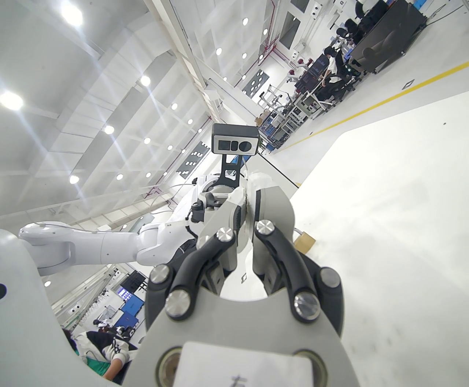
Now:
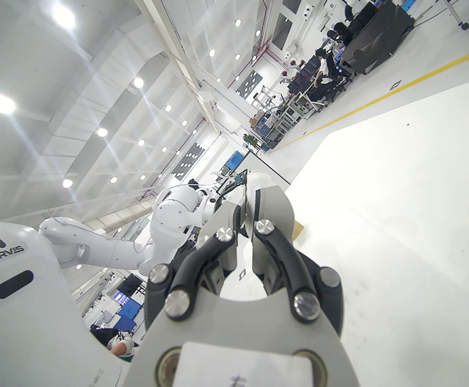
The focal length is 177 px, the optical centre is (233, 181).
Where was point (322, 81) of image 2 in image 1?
[330, 80]
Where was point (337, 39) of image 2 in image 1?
[346, 37]
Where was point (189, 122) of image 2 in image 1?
[195, 121]
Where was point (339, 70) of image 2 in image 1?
[348, 69]
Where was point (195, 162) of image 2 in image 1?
[200, 161]
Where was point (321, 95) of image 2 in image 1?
[329, 94]
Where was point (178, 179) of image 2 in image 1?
[183, 177]
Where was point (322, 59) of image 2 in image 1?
[331, 58]
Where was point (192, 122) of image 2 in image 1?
[197, 121]
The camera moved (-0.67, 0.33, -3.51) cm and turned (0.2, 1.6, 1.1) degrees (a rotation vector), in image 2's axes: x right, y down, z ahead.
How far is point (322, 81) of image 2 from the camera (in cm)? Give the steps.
In image 1: (330, 80)
Lens distortion: small
With the camera's turn undone = (330, 80) rotated by (-0.2, -1.6, -1.1) degrees = (322, 81)
Disparity in x = 322 - 322 = 0 px, too small to triangulate
Estimated depth ~ 395.5 cm
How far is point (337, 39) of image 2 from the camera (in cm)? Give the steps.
In image 1: (346, 37)
Lens distortion: too large to triangulate
Estimated depth ~ 310.1 cm
